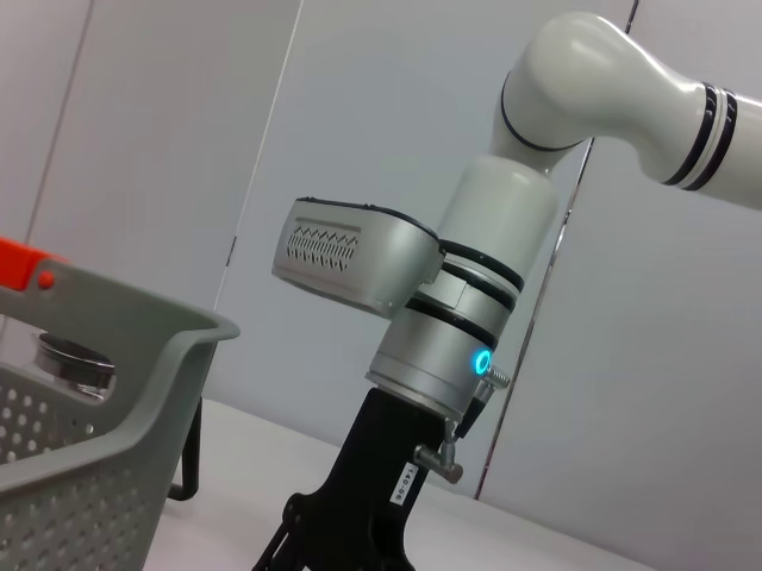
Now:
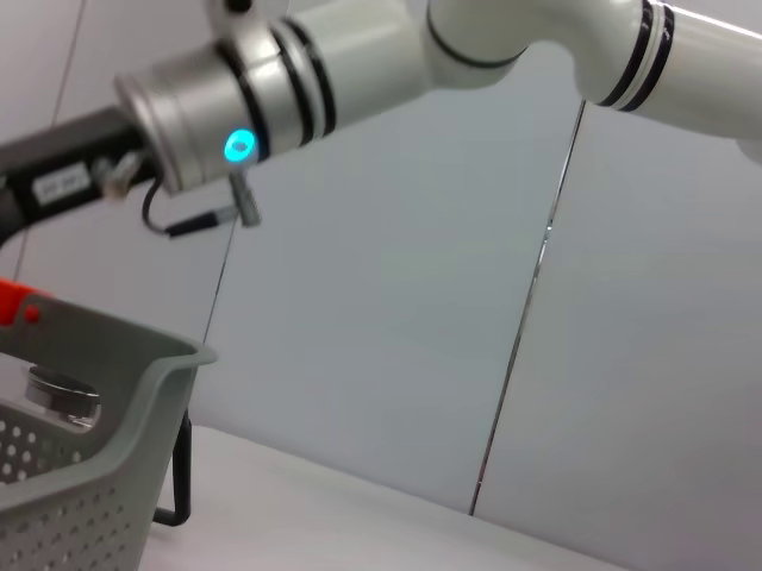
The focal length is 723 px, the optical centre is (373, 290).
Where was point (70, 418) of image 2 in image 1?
[80, 387]
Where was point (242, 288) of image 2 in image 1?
[253, 262]
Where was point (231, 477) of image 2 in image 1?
[238, 452]
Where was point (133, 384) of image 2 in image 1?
[150, 357]
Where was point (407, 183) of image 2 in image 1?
[425, 161]
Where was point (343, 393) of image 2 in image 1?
[352, 372]
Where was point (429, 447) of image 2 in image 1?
hidden
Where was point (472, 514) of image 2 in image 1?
[477, 498]
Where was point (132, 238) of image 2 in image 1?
[144, 207]
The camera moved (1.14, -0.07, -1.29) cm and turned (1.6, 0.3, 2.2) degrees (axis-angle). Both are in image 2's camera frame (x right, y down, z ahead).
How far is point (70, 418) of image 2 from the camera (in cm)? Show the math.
Match in image 1: (80, 387)
Lens distortion: small
Without the rotation = (80, 387) rotated by (-1.6, -0.3, -2.2) degrees = (79, 419)
Shift in x = 79 - 70 = 9 px, too small to triangulate
Estimated depth ~ 52.3 cm
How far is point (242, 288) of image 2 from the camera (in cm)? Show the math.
Match in image 1: (253, 262)
Lens distortion: small
Without the rotation = (253, 262) rotated by (-1.6, -0.3, -2.2) degrees = (249, 287)
Shift in x = 249 - 242 = 7 px, too small to triangulate
Estimated depth ~ 91.6 cm
